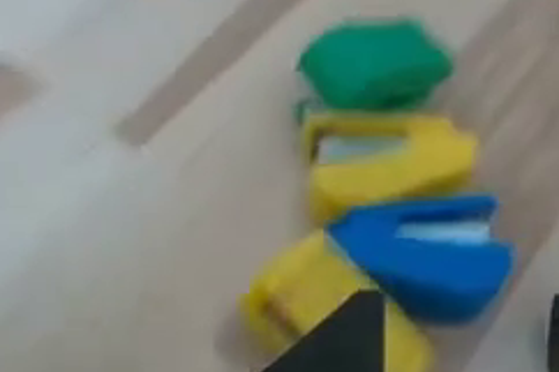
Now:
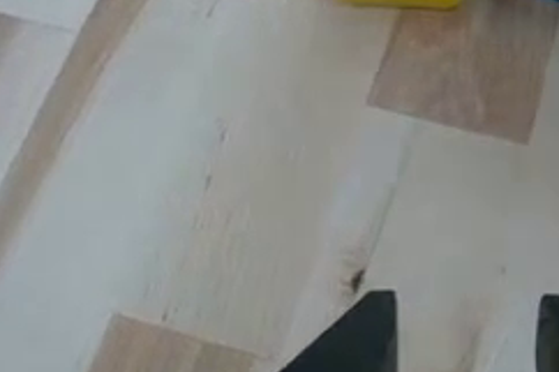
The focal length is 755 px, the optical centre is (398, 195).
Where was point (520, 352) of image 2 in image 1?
out of view
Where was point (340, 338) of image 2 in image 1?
on the gripper
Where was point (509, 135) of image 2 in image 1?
out of view
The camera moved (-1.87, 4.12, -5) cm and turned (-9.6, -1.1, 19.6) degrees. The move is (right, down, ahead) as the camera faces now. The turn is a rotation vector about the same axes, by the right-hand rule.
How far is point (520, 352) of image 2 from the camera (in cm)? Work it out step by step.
Same point in image 1: out of view, so can't triangulate
Estimated depth: about 18.5 cm
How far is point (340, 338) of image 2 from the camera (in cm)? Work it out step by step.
Same point in image 1: it moves with the camera, so can't triangulate
Estimated depth: about 8.8 cm
